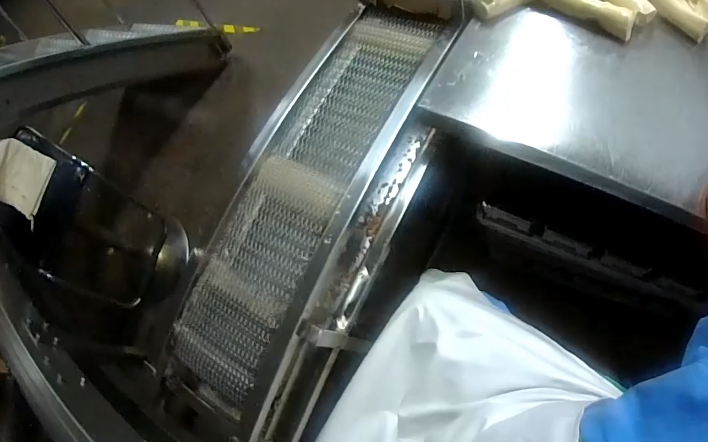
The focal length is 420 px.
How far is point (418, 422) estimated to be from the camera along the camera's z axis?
0.55 metres

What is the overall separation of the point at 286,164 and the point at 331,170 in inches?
3.17

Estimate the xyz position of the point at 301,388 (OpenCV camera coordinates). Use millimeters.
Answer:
(-91, 254, 611)

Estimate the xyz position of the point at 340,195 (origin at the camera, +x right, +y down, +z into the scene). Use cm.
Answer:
(-1.9, -3.5, 57.7)

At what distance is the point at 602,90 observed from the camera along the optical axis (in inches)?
20.37

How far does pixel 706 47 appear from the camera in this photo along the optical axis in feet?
1.60

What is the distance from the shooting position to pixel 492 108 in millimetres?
562

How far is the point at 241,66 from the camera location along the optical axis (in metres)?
1.81

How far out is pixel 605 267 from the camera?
0.63 metres

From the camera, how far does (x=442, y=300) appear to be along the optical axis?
0.62 m

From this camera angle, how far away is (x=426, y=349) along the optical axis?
0.59 metres

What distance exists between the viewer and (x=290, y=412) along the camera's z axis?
608mm

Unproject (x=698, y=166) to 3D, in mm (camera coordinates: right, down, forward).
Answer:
(472, -73, 434)
